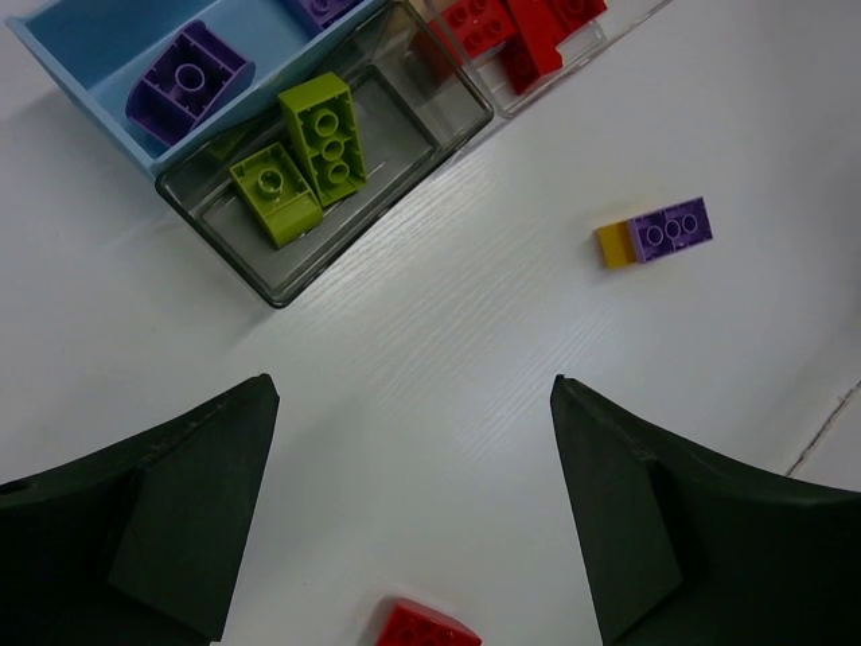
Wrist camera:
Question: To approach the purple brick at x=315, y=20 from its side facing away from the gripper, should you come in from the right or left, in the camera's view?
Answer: Left

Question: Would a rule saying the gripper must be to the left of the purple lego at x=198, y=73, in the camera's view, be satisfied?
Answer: No

